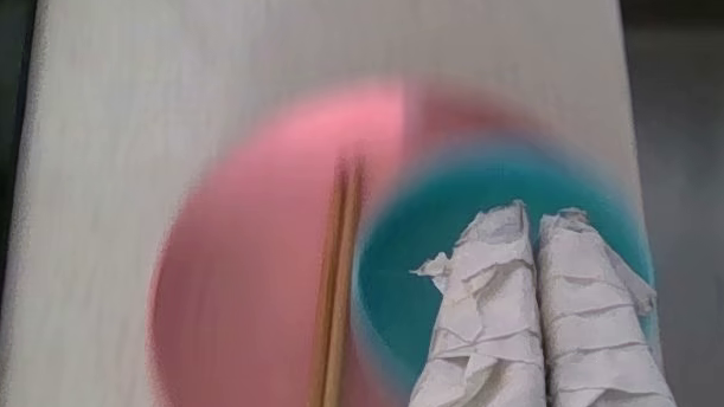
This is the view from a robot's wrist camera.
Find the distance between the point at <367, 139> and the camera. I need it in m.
Looks like 0.352 m.

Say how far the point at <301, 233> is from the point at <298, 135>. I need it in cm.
4.4 cm or so.

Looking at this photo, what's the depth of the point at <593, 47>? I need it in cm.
That's 38.2 cm.

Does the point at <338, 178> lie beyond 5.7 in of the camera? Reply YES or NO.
YES

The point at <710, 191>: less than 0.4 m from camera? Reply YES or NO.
NO

